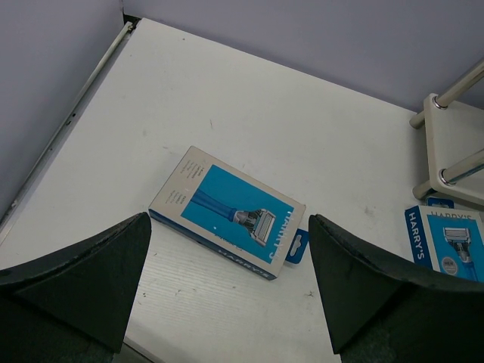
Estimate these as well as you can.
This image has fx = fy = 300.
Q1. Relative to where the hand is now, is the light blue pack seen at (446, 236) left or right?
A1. right

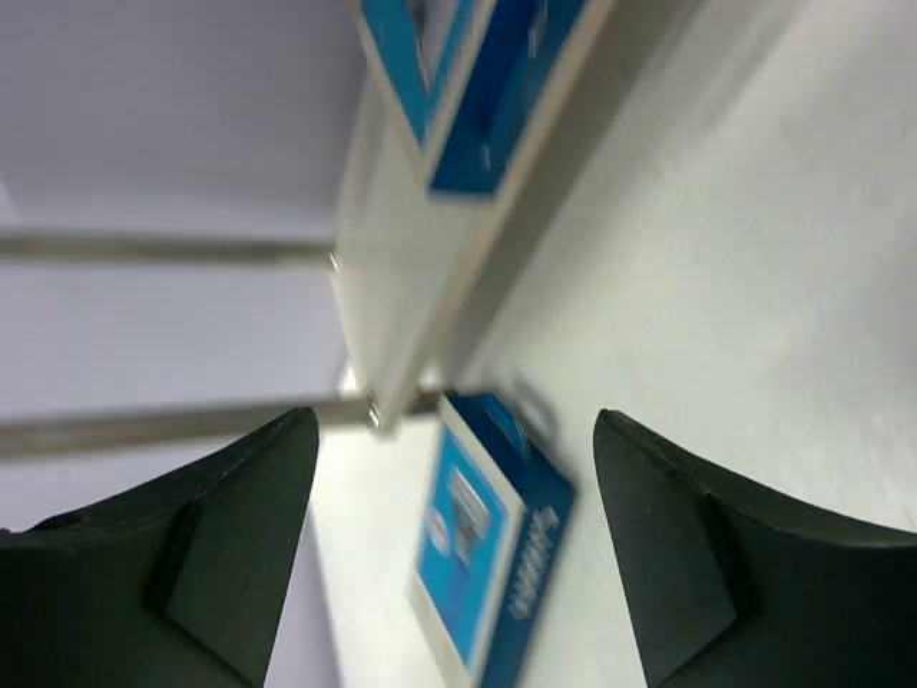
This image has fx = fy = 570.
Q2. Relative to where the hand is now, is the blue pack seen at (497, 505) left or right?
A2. right

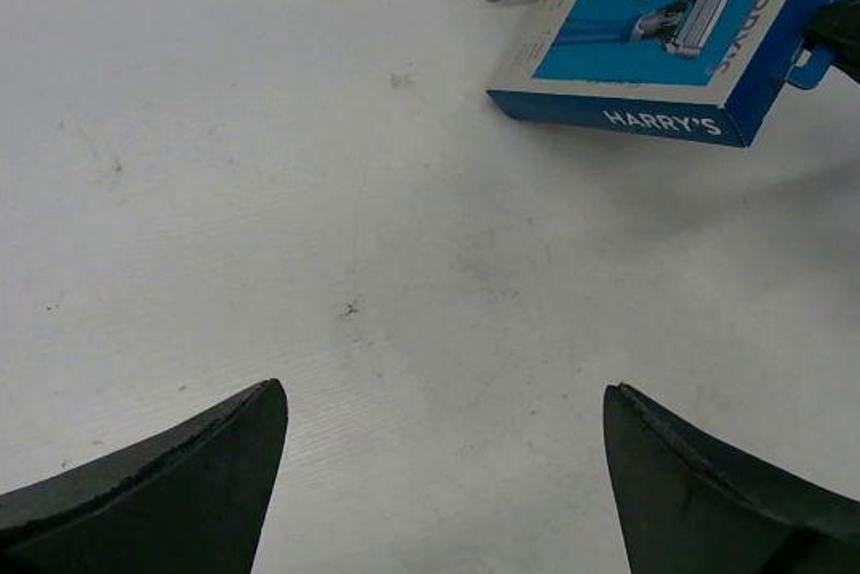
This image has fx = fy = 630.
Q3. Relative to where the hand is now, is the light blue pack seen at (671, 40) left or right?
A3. right

